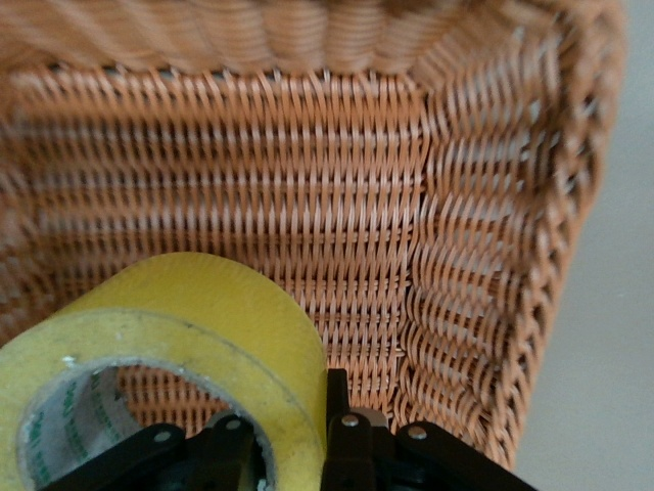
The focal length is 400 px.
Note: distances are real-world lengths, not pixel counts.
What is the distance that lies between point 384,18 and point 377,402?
196 mm

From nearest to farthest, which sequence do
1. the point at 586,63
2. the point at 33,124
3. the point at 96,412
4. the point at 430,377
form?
the point at 586,63, the point at 96,412, the point at 33,124, the point at 430,377

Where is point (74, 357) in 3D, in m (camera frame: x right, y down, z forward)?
(-0.064, 0.028, 0.098)

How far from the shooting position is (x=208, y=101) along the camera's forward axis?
6.70 inches

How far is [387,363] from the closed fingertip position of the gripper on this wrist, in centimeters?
7.4

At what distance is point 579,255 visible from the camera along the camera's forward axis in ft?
0.70

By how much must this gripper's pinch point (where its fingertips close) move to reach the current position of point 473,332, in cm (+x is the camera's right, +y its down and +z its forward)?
(7.3, -2.3, 0.6)

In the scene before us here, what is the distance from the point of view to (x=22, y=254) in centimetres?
17.6

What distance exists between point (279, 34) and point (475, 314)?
134 millimetres

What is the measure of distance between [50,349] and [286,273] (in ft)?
0.38

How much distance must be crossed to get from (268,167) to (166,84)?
54mm

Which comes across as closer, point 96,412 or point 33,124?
point 96,412

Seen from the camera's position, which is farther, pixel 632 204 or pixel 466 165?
pixel 632 204

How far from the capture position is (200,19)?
131 mm

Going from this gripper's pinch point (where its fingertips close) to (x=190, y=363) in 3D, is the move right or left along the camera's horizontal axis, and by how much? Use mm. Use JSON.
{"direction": "left", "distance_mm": 24}

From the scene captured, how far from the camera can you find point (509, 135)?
14.5 centimetres

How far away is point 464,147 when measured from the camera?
0.17 metres

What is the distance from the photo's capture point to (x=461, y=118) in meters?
0.16

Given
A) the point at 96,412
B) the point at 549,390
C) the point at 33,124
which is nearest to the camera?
the point at 96,412

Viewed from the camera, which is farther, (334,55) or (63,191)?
(63,191)

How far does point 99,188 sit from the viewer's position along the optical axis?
0.18 m

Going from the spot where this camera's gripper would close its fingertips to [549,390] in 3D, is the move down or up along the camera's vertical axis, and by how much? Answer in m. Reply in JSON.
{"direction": "down", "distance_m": 0.029}

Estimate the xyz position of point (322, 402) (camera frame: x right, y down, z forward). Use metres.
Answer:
(-0.002, 0.048, 0.121)

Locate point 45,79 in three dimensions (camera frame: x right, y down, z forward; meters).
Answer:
(-0.116, -0.069, 0.160)

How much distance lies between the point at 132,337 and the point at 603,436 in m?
0.30

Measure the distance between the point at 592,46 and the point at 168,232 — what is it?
0.586ft

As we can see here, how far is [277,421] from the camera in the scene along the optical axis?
105 millimetres
